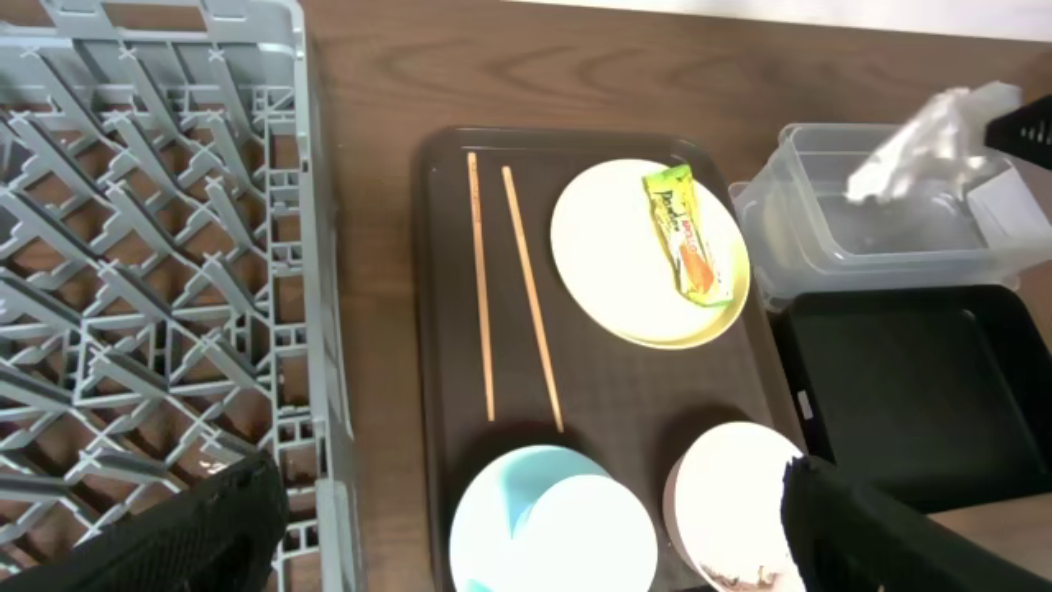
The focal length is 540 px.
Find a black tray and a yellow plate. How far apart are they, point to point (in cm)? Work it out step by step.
Black tray: pixel (645, 397), depth ≈ 43.0 cm
Yellow plate: pixel (612, 262), depth ≈ 47.1 cm
Gap in the image plane ≈ 11.3 cm
Depth gap = 47.1 - 43.0 = 4.1 cm
Straight-line distance = √(gap in the image plane² + depth gap²) = √(11.3² + 4.1²) = 12.0 cm
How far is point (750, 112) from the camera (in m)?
0.592
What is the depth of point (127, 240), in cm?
38.7
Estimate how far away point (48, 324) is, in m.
0.334
